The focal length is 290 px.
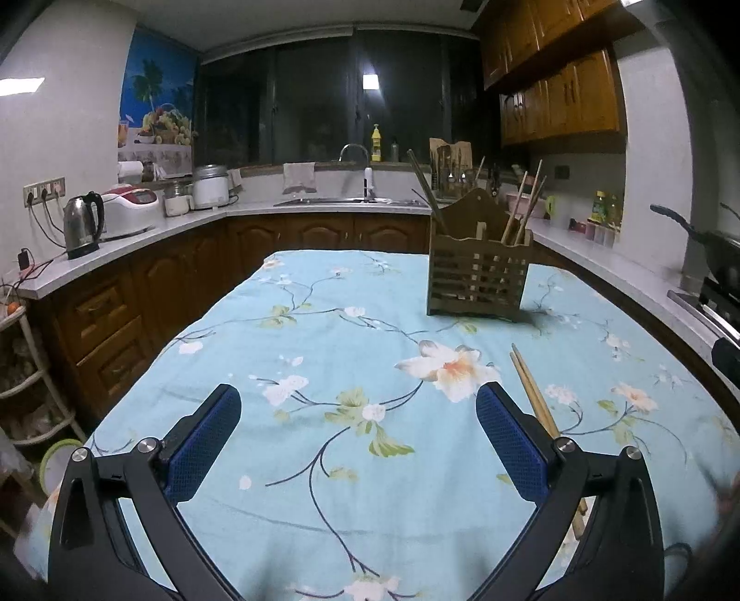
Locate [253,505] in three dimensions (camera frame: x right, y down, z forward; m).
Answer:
(-0.068, 0.133, 0.145)

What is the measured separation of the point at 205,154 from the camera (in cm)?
188.9

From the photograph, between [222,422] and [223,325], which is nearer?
[222,422]

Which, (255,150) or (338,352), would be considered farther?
(255,150)

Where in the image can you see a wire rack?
(27, 392)

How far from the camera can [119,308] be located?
73.0 cm

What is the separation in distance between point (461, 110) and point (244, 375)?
7.145 feet

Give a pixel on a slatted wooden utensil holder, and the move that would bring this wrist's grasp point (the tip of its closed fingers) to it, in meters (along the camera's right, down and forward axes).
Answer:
[479,281], offset (0.172, -0.065, 0.241)

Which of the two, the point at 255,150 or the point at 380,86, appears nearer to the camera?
the point at 380,86

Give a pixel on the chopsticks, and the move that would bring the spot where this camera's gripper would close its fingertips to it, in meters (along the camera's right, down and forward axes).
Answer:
(531, 392), offset (0.178, 0.055, 0.109)

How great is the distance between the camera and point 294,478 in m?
0.169

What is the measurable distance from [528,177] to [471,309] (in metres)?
1.637

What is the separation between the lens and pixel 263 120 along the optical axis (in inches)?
70.91

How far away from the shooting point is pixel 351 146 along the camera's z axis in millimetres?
1608

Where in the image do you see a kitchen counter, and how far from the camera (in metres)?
(140, 240), 0.806 metres

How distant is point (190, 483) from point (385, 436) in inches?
6.71

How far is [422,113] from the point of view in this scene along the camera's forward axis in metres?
1.679

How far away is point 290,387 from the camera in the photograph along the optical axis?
0.853 ft

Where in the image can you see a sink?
[347,201]

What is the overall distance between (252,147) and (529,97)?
1.980m

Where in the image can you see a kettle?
(83, 227)

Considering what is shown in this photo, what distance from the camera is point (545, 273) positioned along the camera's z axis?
0.591 meters

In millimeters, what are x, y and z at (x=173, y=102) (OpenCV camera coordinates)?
(-1387, -1523, 1416)
